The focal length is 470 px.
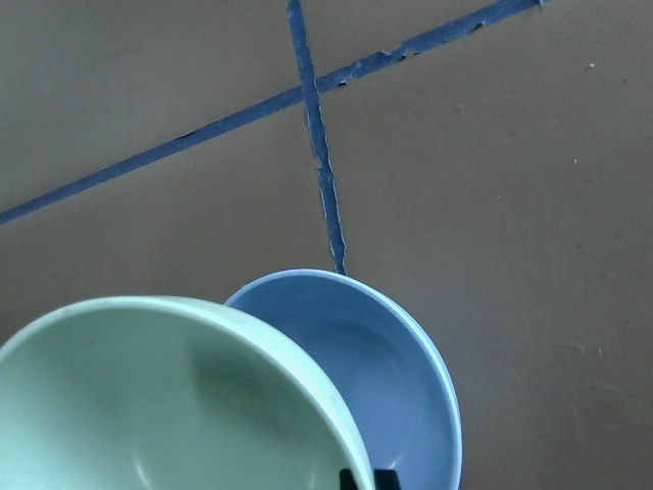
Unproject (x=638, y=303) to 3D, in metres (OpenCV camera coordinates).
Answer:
(0.136, 0.026, 0.206)

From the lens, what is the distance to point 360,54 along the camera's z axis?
0.884 feet

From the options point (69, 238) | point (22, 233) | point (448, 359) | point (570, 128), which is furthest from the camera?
point (22, 233)

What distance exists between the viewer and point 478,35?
0.240 meters

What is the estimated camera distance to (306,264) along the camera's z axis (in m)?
0.281

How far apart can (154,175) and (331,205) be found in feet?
0.475

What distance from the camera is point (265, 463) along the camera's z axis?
18.6 cm

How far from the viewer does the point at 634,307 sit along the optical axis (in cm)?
20.6

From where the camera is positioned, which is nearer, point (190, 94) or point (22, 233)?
point (190, 94)

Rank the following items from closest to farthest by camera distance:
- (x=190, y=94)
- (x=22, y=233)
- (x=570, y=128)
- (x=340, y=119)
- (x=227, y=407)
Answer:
(x=227, y=407) < (x=570, y=128) < (x=340, y=119) < (x=190, y=94) < (x=22, y=233)

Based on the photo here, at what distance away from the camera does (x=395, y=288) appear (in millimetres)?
256

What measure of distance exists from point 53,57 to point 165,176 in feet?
0.565

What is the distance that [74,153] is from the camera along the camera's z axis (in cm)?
38.0

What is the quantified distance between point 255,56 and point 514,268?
20.4 centimetres

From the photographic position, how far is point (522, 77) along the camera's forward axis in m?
0.230

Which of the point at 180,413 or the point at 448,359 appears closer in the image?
the point at 180,413

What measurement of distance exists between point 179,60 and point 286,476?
0.279 meters

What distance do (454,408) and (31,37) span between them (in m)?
0.455

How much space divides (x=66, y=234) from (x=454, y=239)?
0.309 metres

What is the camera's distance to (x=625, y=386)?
0.206m

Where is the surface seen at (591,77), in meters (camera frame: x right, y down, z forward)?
(0.121, -0.076, 0.216)

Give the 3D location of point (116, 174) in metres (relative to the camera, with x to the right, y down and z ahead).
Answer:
(-0.160, -0.053, 0.357)

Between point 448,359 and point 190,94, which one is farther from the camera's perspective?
point 190,94
